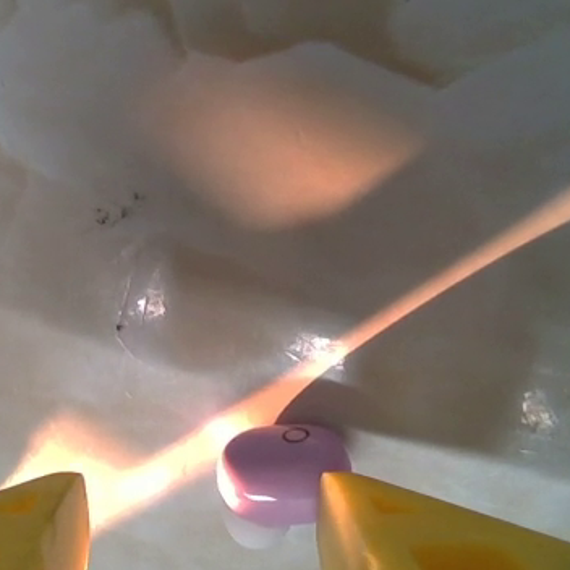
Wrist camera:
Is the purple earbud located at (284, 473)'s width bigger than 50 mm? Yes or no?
No.
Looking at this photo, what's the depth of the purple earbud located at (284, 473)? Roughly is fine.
Approx. 4 in.
